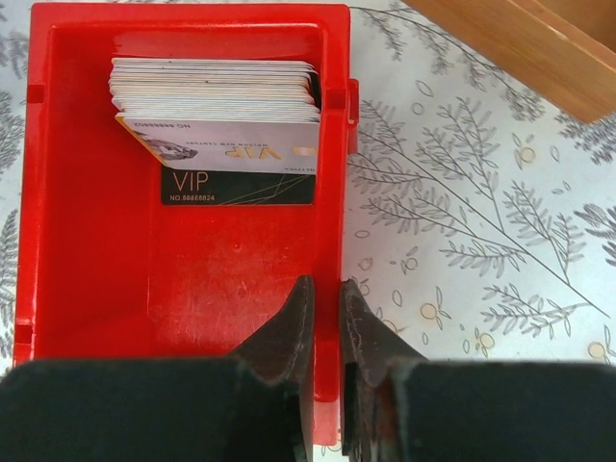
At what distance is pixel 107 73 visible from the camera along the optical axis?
18.1 cm

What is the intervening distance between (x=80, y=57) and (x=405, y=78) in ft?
0.498

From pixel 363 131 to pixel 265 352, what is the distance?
166 mm

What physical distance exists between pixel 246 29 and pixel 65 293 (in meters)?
0.124

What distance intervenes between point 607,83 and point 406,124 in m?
0.091

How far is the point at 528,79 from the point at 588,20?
4.5 centimetres

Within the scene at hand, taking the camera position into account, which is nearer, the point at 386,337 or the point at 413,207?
the point at 386,337

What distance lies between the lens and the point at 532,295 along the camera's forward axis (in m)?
0.210

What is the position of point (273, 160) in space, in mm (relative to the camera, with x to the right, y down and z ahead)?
(-16, -34, 206)

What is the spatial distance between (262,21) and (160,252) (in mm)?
125

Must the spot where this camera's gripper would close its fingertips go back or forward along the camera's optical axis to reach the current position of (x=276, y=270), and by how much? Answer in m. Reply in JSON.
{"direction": "forward", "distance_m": 0.067}

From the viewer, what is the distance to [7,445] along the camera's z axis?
1.20 inches

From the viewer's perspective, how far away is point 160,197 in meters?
0.220

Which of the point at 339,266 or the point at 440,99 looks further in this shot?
the point at 440,99

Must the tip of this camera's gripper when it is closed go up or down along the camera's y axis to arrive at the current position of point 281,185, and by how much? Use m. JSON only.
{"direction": "up", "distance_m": 0.044}

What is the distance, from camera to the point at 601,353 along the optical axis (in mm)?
205

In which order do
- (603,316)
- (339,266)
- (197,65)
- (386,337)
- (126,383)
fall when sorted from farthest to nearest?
1. (603,316)
2. (197,65)
3. (339,266)
4. (386,337)
5. (126,383)

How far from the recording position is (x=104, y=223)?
0.618 feet

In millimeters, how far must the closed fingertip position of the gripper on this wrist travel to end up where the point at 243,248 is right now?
80

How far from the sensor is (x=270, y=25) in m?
0.150

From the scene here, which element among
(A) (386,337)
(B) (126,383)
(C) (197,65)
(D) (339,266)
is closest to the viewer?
(B) (126,383)

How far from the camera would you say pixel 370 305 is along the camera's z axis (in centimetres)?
22.0

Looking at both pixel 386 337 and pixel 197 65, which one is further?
pixel 197 65

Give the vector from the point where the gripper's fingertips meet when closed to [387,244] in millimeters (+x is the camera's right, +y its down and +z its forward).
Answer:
(35, -13, 71)

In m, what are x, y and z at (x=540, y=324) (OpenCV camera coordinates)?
(0.121, 0.049, 0.209)

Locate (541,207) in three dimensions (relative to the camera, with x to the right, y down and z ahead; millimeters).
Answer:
(122, -12, 210)

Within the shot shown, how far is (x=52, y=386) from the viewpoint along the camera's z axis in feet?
0.109
